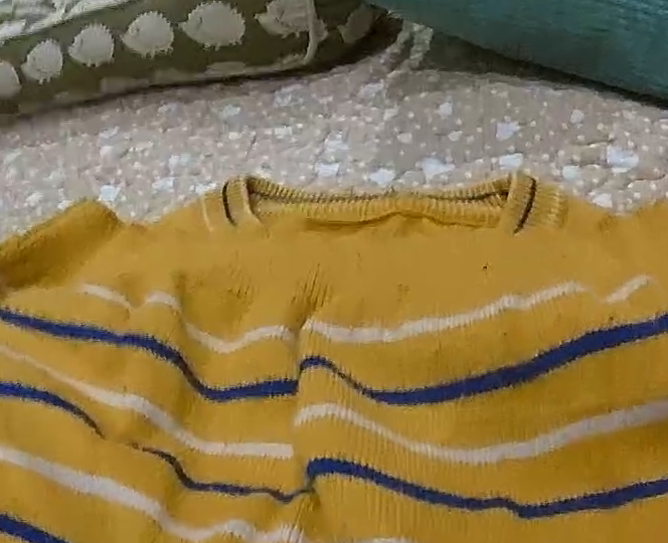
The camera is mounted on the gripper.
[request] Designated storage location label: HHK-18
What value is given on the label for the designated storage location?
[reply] The designated storage location is labelled HHK-18.
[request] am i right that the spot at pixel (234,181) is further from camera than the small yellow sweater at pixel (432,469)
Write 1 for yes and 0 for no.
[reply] 1
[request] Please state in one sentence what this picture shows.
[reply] The picture shows a yellow knitted garment with blue and white stripes laid out on a patterned fabric surface.
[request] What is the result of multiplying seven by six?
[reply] Forty-two
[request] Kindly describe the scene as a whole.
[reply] A yellow knitted garment with wavy blue and white stripes lies spread over a pale fabric with small white markings. Behind it, a green item with a row of pale shapes appears at the upper left, and a teal fabric item appears at the upper right.
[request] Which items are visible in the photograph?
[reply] A striped yellow knitted garment, a pale patterned fabric, a green item with a pale repeated motif and a teal fabric item are visible.
